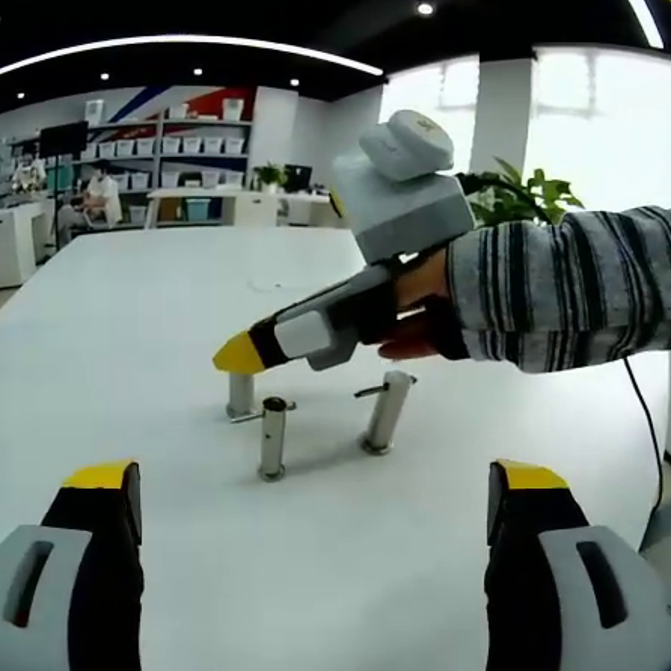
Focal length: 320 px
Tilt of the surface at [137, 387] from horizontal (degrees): 0
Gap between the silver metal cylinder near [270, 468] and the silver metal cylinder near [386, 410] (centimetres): 6.4
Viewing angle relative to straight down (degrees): 63
